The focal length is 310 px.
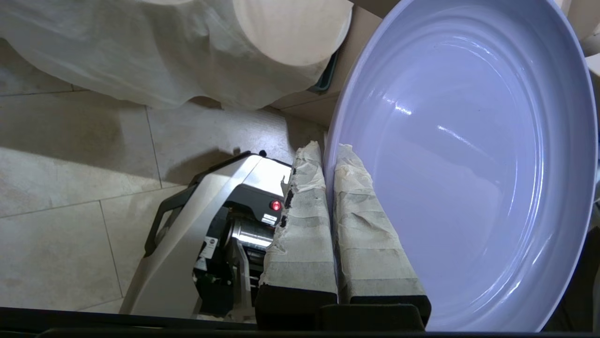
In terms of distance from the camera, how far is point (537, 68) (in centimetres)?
17.5

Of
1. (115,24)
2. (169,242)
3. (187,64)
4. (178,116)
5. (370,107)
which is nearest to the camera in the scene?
(370,107)

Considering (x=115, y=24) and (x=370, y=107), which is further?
(x=115, y=24)

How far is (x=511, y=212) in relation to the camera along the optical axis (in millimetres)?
190

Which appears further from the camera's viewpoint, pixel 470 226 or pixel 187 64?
pixel 187 64

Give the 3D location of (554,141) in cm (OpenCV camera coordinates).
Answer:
(16.0, -2.0, 18.7)

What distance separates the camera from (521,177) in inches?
7.51

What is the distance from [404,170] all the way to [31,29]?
0.685m

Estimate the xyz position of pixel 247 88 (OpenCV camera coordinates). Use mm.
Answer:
(-122, -196, 693)

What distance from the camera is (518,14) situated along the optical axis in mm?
161

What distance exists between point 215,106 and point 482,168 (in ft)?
3.099

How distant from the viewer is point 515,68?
0.176 m

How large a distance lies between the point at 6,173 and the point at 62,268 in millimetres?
309

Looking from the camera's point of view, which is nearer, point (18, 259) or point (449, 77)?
point (449, 77)

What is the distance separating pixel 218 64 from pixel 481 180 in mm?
566

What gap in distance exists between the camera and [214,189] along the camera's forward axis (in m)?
0.809

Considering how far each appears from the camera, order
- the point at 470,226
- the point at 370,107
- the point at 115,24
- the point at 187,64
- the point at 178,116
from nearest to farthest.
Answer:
the point at 370,107
the point at 470,226
the point at 115,24
the point at 187,64
the point at 178,116

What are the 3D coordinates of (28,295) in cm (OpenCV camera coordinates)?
(-79.0, 35.3, 86.9)

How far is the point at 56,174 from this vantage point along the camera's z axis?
2.834ft

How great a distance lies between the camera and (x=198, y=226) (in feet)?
2.560

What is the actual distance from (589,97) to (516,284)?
0.118 metres

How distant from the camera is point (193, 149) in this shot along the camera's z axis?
1.007 meters

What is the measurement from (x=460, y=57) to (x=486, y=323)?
0.512ft
